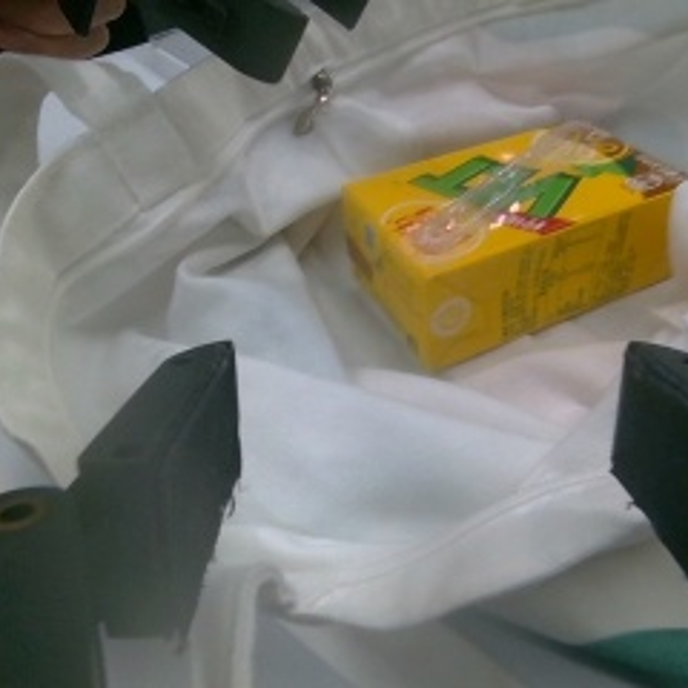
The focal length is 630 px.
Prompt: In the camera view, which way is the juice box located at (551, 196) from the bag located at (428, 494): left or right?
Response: Right

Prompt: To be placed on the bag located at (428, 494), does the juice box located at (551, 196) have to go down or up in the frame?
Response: Down

